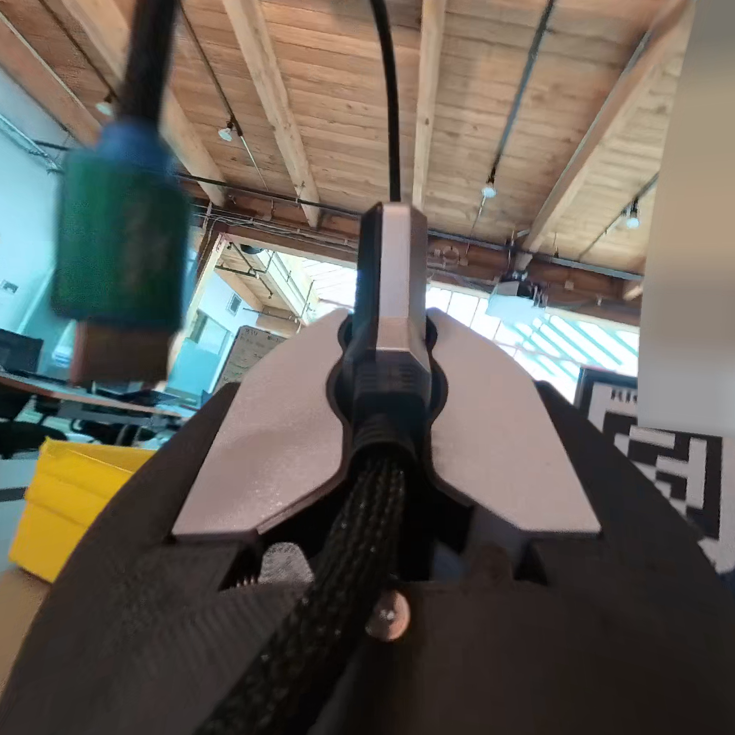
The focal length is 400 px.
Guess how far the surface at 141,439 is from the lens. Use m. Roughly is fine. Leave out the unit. 3.6
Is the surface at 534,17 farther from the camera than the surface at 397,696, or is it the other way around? surface at 534,17
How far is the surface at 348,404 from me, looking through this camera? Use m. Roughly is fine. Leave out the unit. 0.1
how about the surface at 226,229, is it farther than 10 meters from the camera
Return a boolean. false
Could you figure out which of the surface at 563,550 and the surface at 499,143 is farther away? surface at 499,143
